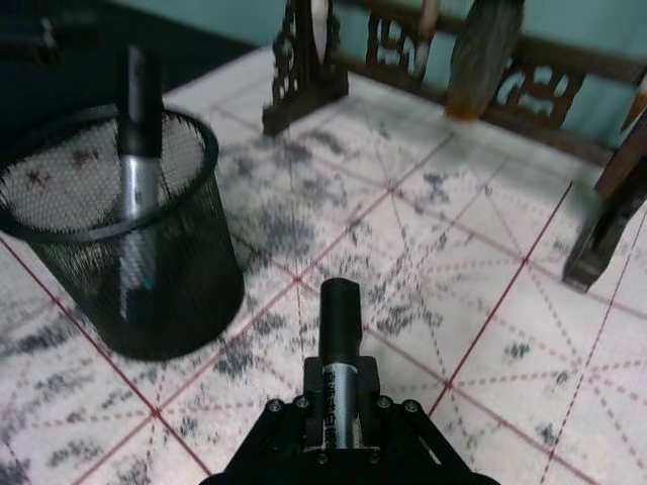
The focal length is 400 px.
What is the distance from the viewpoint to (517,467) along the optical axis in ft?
0.56

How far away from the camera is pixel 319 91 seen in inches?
13.82

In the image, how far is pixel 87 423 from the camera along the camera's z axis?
18.2cm

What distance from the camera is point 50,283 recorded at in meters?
0.23

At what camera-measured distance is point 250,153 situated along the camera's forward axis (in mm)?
320

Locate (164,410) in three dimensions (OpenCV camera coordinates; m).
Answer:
(-0.074, 0.080, 0.187)

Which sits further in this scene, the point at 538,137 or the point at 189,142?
the point at 538,137

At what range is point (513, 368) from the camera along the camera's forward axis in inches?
7.82

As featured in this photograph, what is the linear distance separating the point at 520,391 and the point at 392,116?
24.9cm

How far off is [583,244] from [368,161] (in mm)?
156

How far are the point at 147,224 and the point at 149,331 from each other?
0.222 feet

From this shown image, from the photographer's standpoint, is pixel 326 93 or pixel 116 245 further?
pixel 326 93

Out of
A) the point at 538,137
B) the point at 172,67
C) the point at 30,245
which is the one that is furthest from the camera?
the point at 172,67

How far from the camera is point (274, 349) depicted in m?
0.21

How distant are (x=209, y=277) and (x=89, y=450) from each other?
0.09 m

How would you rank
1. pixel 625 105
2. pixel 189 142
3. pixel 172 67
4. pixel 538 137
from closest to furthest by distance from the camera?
pixel 189 142, pixel 538 137, pixel 625 105, pixel 172 67

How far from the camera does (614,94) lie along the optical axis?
11.72 inches

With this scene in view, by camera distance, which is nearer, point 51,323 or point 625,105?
point 51,323

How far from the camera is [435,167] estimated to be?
30.6 cm

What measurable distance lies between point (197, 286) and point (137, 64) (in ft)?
0.32

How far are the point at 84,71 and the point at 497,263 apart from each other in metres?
0.45

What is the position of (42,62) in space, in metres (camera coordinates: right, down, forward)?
(-0.156, -0.102, 0.221)

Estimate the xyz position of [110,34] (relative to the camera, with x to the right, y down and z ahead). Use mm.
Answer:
(-264, -261, 494)
